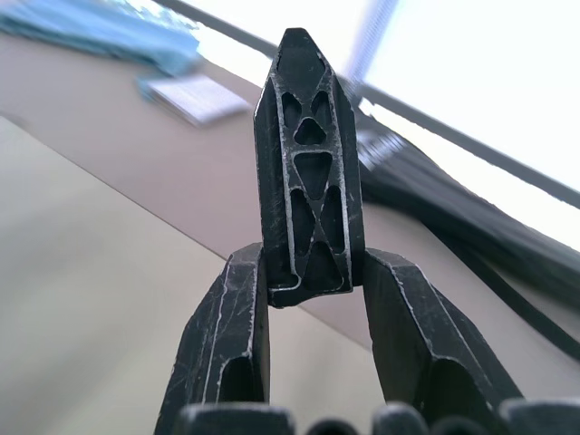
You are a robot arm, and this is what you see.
I'm trying to tell which is farther from the camera, the surface at (26, 212) or the surface at (440, 252). Use a full sentence. Of the surface at (26, 212) and the surface at (440, 252), the one farther from the camera is the surface at (440, 252).
When you look at this photo, can you tell me which of the two, the surface at (333, 278) or the surface at (82, 221), is positioned farther away from the camera that took it? Use a full sentence. For the surface at (333, 278) versus the surface at (82, 221), the deeper object is the surface at (82, 221).
Estimate how far the surface at (48, 270) lies from the surface at (440, 252) in the physical scene. Report lengths in centimeters. Use a full sentence. A string stretched from the surface at (440, 252) to the surface at (48, 270) would measure 40.5 cm.
I'm trying to figure out if the surface at (5, 386) or the surface at (48, 270) is closer to the camera. Which? Use a full sentence. The nearer to the camera, of the surface at (5, 386) and the surface at (48, 270), is the surface at (5, 386).
Please report the distance between the lens and the surface at (188, 76). Report lengths in centimeters. Use a full sentence. Along the camera's viewing axis, the surface at (188, 76) is 57.6 cm out.
